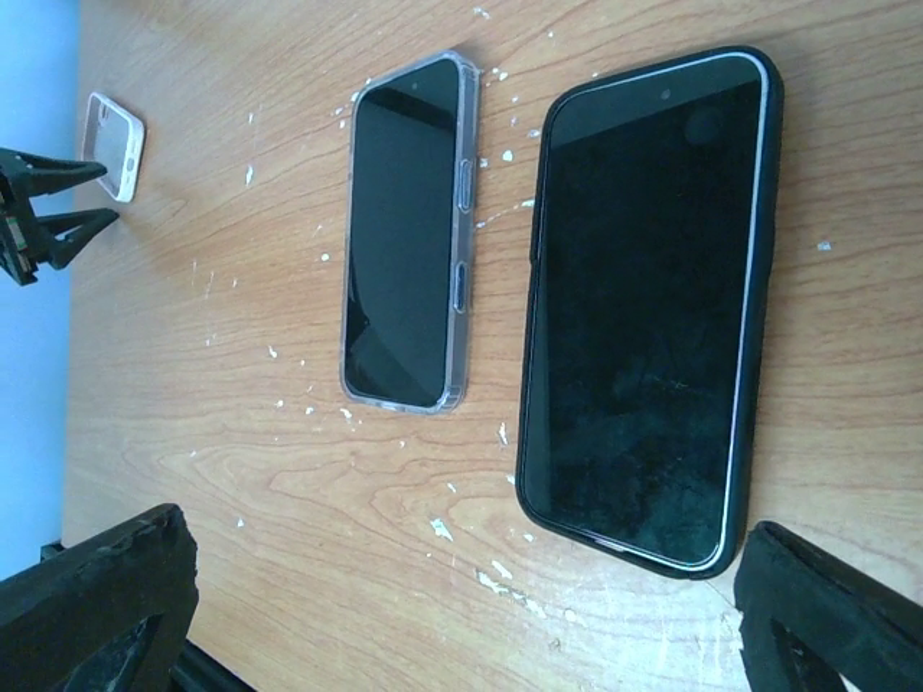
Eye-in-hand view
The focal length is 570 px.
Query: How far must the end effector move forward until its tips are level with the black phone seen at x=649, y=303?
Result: 0.087 meters.
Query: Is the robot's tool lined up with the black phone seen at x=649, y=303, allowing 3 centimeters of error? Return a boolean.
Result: False
